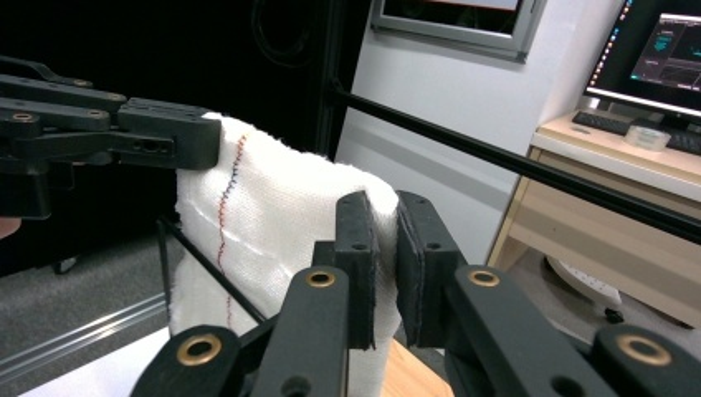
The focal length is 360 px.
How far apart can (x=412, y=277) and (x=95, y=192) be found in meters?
1.49

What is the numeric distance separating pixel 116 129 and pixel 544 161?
4.040 ft

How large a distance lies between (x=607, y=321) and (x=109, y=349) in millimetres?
1823

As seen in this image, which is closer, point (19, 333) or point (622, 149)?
point (622, 149)

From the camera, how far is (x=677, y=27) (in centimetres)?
113.9

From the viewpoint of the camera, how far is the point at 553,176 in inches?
33.49

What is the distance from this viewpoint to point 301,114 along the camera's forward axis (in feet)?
5.05

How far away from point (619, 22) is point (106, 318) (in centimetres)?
202.2

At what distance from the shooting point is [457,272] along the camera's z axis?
2.80 inches

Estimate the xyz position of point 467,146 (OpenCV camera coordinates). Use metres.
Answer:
(0.323, -0.143, 0.988)

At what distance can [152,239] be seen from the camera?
1.59 m

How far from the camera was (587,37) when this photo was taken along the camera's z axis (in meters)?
1.11

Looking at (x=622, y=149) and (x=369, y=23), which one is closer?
(x=622, y=149)

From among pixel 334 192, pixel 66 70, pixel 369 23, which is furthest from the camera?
pixel 369 23

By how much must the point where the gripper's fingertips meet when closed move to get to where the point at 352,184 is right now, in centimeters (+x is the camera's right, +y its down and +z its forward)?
(-0.8, -1.1, 0.7)

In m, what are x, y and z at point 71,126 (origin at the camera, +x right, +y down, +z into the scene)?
(-0.104, -0.027, 0.134)

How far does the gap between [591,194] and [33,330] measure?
64.07 inches

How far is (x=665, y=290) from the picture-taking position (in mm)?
1038

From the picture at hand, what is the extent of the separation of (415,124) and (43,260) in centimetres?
136.0

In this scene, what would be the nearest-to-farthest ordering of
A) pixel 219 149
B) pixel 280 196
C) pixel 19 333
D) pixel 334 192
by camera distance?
pixel 334 192
pixel 280 196
pixel 219 149
pixel 19 333

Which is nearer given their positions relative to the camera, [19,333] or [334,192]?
[334,192]

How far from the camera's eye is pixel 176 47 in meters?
1.09

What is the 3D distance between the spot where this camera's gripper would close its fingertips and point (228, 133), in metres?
0.09

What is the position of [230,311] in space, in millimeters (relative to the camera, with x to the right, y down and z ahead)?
(-59, 56, 178)

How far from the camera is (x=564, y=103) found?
1.23m

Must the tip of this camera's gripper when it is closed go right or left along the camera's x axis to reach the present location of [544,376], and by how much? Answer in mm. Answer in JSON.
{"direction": "right", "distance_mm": 16}

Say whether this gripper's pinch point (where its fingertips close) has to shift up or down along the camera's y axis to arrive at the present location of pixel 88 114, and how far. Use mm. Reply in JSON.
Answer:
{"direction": "up", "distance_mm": 38}
